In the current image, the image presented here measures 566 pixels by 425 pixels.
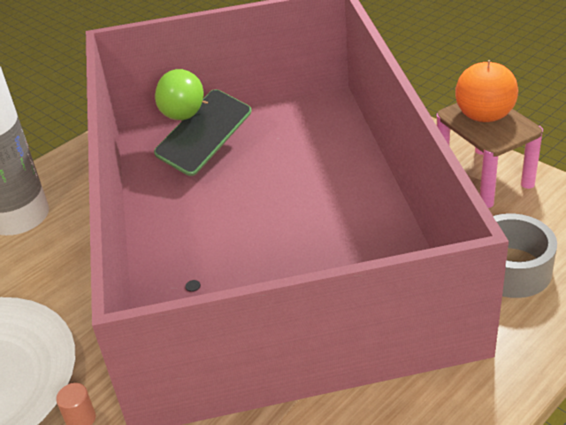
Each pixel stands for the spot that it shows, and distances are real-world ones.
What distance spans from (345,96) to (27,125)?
162.3 cm

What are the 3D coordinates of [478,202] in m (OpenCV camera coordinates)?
(0.199, -0.010, 0.839)

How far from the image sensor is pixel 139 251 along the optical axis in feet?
3.545

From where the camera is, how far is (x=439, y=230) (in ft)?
3.205

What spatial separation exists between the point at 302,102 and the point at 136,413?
640 mm

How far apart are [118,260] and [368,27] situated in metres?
0.477

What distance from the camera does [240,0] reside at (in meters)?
3.221

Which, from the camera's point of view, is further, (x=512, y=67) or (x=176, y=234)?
(x=512, y=67)

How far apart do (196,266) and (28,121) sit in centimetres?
181.1

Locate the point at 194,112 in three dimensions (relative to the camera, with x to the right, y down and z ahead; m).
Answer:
(-0.127, -0.144, 1.179)

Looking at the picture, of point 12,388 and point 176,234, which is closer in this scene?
point 12,388

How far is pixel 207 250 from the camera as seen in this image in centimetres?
107.0

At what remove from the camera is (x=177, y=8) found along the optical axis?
321.6 cm

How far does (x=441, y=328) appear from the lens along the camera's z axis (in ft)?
2.794

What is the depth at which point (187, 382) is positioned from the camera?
0.827 m

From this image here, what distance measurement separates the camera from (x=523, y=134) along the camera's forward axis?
105.5 centimetres

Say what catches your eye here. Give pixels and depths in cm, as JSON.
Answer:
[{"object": "cylinder", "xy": [75, 405], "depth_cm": 84.7}]

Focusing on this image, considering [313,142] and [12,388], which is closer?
[12,388]
